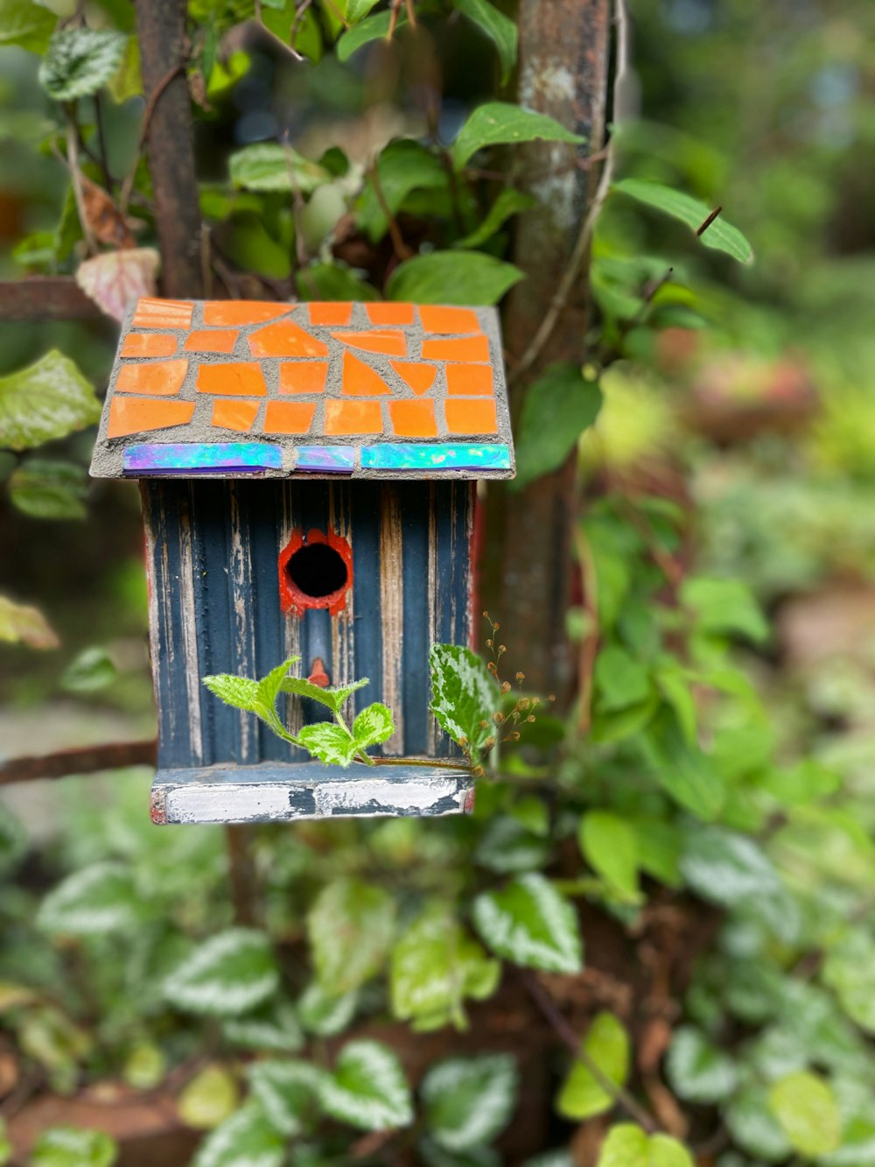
Prompt: The blue iridescent tile at (x=202, y=458) is how far from the camera? (Unit: cm) Return JSON.
Response: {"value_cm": 52.8}

Prompt: The birdhouse is how far from the camera? (Unit: cm) Return JSON.
Response: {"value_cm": 58.3}

Prompt: The white painted base is how far from the camera? (Unit: cm) Return JSON.
Response: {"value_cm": 56.8}

